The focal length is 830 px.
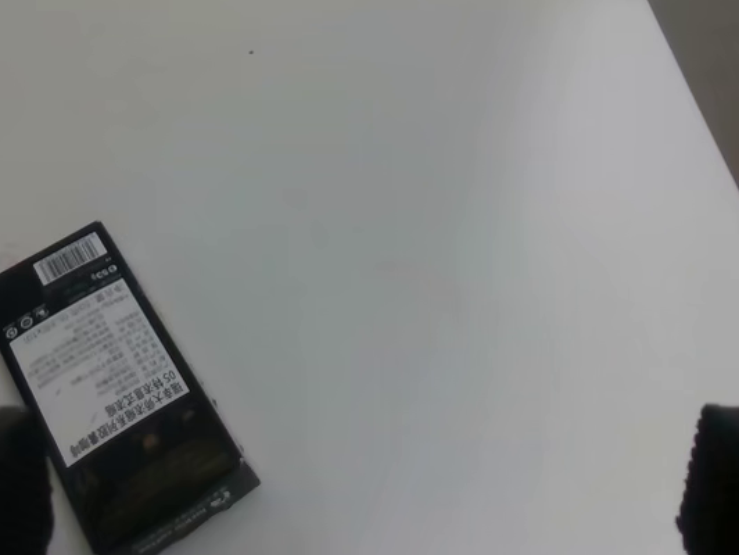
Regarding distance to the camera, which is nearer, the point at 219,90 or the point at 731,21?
the point at 219,90

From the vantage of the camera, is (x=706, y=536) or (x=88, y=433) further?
(x=88, y=433)

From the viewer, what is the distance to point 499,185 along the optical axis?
41.2cm

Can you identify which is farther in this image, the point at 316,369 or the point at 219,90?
the point at 219,90

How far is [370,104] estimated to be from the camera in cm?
45.4

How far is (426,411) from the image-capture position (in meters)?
0.340

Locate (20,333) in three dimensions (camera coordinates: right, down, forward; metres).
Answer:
(-0.140, 0.022, 0.333)

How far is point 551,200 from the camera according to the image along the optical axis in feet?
1.328

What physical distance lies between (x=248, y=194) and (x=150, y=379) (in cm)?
12.9

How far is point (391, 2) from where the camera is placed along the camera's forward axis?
51.0cm

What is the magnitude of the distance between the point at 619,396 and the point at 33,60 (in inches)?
14.80

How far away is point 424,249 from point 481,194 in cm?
4.4

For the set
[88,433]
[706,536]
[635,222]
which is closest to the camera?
[706,536]

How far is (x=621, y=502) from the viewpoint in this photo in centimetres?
31.5

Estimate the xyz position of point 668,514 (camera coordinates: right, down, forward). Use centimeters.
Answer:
(10.9, 8.6, 31.2)

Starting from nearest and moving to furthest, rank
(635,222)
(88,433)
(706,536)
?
(706,536) → (88,433) → (635,222)

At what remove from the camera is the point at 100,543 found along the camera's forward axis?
0.939 ft

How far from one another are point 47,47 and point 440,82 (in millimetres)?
235

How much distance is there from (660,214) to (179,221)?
0.229 meters

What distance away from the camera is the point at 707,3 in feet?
3.566

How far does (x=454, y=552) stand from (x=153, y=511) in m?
0.108

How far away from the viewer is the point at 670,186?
0.407m

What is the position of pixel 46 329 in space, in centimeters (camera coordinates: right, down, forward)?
(-12.9, 2.1, 33.3)
